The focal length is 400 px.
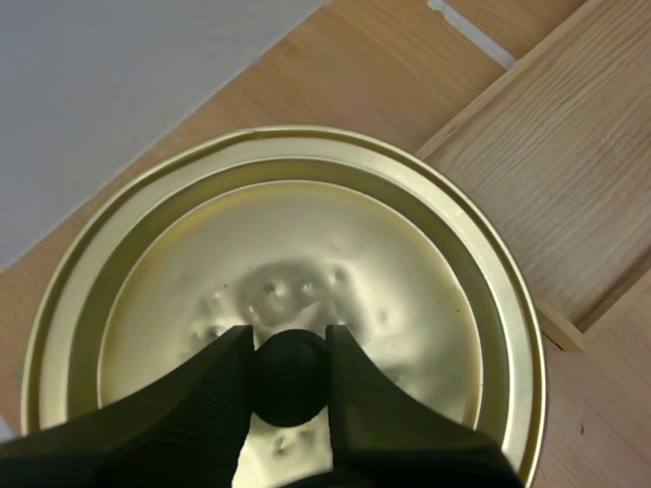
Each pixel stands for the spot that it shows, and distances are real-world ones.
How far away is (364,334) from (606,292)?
190 mm

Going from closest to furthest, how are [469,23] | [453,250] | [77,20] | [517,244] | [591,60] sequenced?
1. [453,250]
2. [517,244]
3. [591,60]
4. [469,23]
5. [77,20]

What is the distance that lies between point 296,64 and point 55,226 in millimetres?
222

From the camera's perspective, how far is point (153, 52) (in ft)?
1.05

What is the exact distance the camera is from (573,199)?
0.871ft

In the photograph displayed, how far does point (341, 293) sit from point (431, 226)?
0.04 metres

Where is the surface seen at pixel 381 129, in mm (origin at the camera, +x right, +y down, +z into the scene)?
(36, -84, 294)

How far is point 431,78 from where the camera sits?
0.30 meters

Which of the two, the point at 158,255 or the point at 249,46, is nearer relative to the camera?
the point at 158,255

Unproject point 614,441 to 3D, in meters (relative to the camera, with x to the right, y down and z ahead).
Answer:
(0.175, 0.123, 0.243)

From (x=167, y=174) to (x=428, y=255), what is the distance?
0.10 m

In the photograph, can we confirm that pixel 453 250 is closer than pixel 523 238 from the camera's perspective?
Yes

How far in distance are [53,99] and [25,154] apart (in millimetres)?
50

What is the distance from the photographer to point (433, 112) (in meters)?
0.29

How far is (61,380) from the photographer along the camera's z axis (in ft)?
0.44

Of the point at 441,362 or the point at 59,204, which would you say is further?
the point at 59,204

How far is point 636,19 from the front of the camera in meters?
0.29

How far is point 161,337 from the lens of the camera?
152mm

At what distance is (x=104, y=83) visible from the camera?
0.32 metres

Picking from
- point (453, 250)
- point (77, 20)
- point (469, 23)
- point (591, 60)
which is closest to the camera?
point (453, 250)

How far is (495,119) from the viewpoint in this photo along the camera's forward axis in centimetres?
28.0

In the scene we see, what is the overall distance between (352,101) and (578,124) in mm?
161

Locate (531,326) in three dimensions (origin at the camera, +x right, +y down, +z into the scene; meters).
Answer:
(0.070, 0.030, 0.139)
